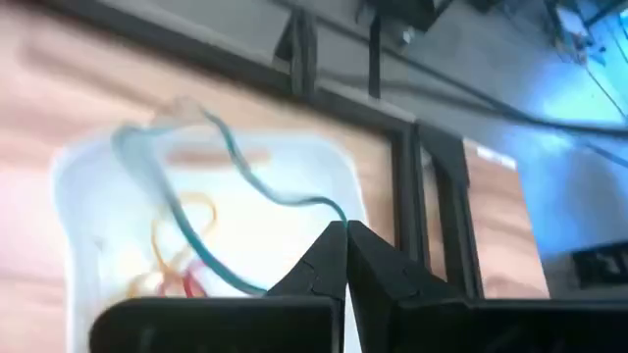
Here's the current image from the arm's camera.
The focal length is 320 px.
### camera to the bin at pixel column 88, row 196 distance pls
Approximately 19.4 centimeters.

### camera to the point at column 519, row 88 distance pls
Approximately 239.5 centimeters.

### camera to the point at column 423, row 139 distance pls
Approximately 31.5 centimeters.

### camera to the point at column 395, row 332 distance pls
Approximately 6.0 centimeters.

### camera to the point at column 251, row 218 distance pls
Approximately 22.9 centimeters.

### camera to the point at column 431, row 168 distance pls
Approximately 31.5 centimeters.

